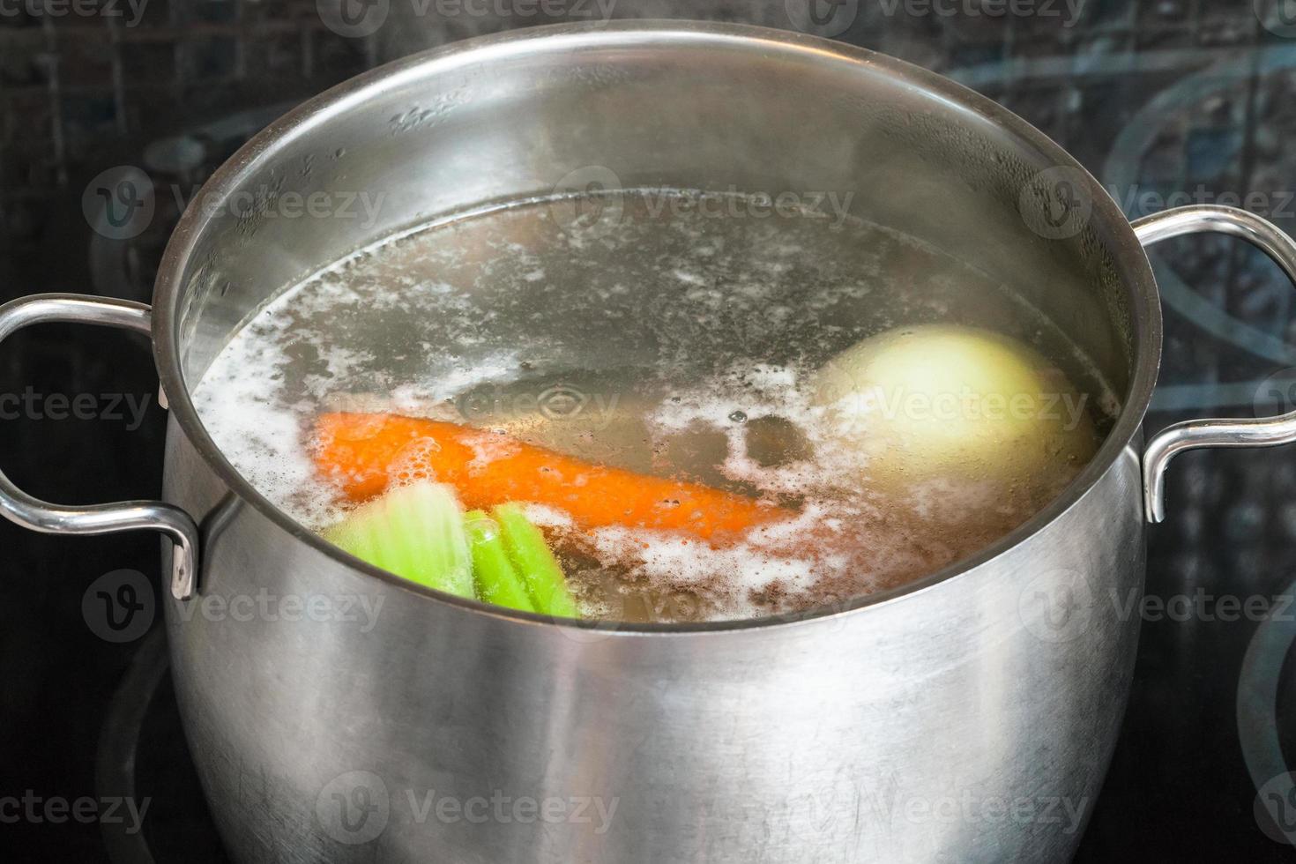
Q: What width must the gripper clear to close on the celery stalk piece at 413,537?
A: 2.9 cm.
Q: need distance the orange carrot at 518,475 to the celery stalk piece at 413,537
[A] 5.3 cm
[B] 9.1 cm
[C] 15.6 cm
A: A
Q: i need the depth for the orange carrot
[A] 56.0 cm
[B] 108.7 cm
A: A
